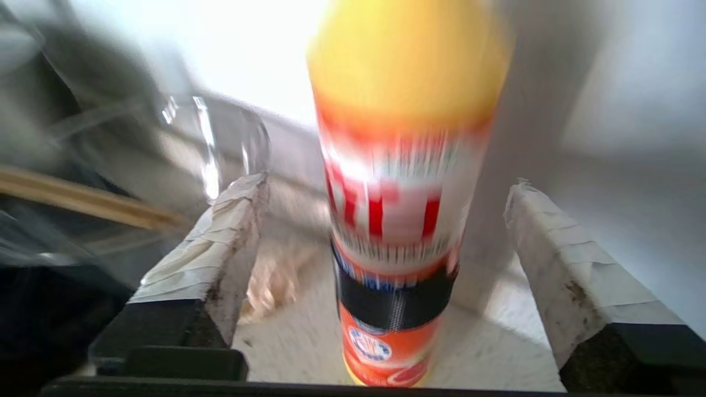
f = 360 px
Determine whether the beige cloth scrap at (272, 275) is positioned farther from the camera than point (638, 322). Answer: yes
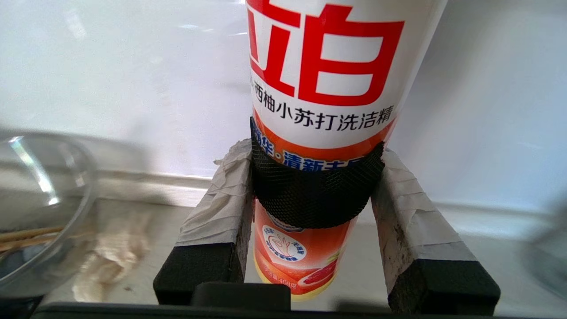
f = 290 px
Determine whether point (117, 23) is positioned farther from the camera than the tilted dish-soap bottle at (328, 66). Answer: yes
